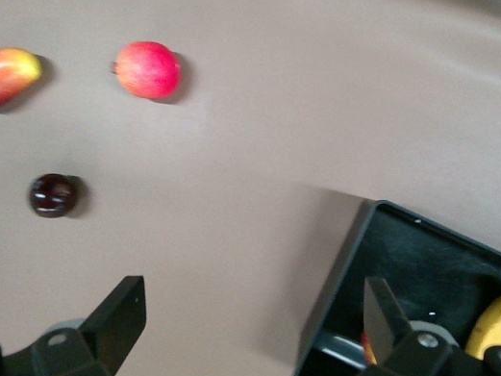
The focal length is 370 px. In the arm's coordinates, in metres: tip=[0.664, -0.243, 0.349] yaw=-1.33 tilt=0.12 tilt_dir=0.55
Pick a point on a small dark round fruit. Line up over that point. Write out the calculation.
Small dark round fruit: pixel (54, 192)
Where the gripper would land: (281, 208)
Offset right in the image ~ -0.298 m
Offset up in the image ~ 0.028 m
Image right, in the arm's axes = (cos(yaw), sin(yaw)) = (cos(-1.33), sin(-1.33)) = (0.238, -0.971)
Image up, in the arm's axes = (-sin(yaw), cos(yaw)) = (0.971, 0.238)
Move = offset right * image right + offset up * image up = -0.298 * (0.238, -0.971) + 0.028 * (0.971, 0.238) = (-0.044, 0.296) m
Goal = tip + move = (0.664, -0.243) + (-0.044, 0.296) = (0.620, 0.053) m
Length of the move = sqrt((-0.044)**2 + 0.296**2) = 0.299 m
Lined up before moving (within 0.02 m)? 0.299 >= 0.02, so no
